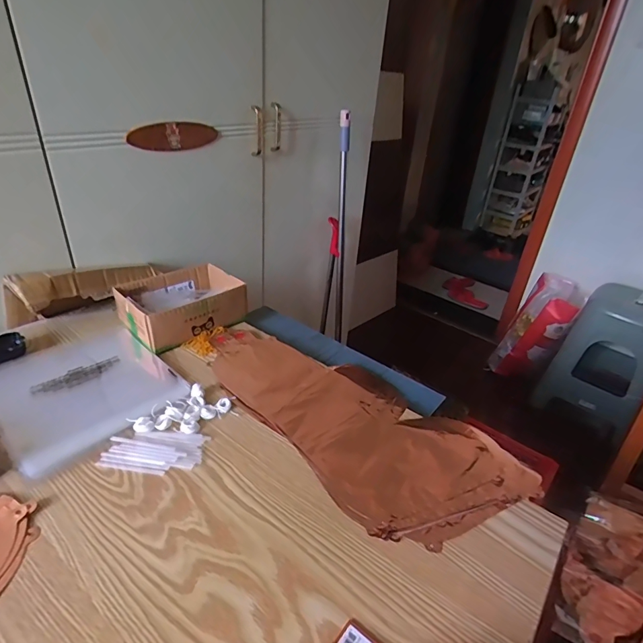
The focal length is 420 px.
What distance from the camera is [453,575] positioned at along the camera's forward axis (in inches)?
15.73

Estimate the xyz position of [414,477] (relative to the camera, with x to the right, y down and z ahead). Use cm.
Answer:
(10.9, 18.3, 48.7)

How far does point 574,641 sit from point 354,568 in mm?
513

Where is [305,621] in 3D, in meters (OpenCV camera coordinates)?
(-0.013, 0.256, 0.356)

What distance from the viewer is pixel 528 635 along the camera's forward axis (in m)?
0.359

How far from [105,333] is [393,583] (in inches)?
23.72

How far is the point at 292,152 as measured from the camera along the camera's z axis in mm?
1128

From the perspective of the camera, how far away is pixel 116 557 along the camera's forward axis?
390 mm

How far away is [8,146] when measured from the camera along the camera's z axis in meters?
0.627

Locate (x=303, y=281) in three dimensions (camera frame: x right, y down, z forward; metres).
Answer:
(-0.061, -0.131, 1.365)

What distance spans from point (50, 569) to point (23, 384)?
0.953ft

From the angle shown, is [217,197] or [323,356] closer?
[323,356]

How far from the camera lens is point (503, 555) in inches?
16.49

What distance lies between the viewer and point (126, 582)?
1.223 ft

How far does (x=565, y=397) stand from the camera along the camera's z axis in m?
1.911

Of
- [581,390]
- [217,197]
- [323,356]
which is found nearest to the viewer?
[323,356]

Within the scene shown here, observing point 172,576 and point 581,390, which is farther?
point 581,390

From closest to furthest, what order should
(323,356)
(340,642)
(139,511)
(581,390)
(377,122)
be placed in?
(340,642), (139,511), (323,356), (581,390), (377,122)

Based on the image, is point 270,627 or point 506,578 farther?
point 506,578

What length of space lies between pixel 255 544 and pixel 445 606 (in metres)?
0.184

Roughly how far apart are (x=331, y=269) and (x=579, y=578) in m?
0.966

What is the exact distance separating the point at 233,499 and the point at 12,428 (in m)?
0.294

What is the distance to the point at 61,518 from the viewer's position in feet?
1.379
